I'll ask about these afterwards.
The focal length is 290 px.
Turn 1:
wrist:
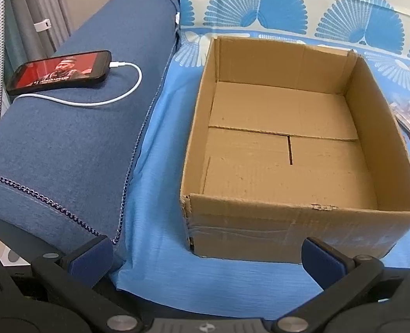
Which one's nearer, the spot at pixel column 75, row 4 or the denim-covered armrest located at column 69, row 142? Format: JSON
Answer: {"answer": "denim-covered armrest located at column 69, row 142"}
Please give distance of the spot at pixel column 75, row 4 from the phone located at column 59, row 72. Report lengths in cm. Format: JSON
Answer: {"answer_cm": 75.1}
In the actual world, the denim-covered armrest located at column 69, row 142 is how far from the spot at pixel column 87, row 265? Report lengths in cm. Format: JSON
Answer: {"answer_cm": 24.7}
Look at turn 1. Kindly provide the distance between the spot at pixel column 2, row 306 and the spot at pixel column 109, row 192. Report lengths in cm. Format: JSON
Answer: {"answer_cm": 30.9}
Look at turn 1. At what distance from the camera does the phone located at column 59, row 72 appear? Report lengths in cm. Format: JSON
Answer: {"answer_cm": 36.3}
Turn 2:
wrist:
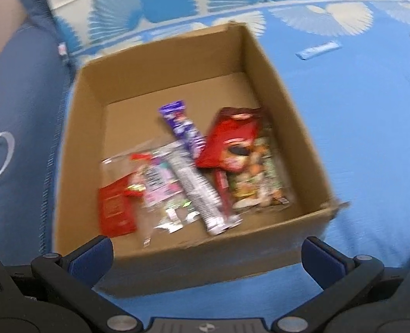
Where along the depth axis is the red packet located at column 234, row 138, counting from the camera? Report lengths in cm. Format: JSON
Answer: {"answer_cm": 38.0}
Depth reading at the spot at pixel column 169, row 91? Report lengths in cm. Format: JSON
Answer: {"answer_cm": 50.4}
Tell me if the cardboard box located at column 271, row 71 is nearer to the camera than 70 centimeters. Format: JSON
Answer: {"answer": true}
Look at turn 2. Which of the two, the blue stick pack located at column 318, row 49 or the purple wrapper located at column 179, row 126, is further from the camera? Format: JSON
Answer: {"answer": "blue stick pack"}
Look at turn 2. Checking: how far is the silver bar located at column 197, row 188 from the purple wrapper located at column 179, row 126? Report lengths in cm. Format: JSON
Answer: {"answer_cm": 10.3}
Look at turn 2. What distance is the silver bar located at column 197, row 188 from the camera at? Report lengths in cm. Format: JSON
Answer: {"answer_cm": 37.0}
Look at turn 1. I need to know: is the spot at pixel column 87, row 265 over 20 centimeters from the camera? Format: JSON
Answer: {"answer": false}
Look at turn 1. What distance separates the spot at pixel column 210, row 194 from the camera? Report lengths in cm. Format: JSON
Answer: {"answer_cm": 39.4}
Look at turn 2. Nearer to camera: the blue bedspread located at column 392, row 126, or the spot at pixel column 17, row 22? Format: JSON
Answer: {"answer": "blue bedspread located at column 392, row 126"}
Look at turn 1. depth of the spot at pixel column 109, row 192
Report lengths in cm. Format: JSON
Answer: {"answer_cm": 35.6}
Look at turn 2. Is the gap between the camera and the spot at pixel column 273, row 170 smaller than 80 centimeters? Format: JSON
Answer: {"answer": true}
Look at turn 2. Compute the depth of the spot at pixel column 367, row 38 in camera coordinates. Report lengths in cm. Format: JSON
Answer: {"answer_cm": 53.5}
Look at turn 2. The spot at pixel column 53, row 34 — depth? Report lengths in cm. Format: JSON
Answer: {"answer_cm": 56.9}
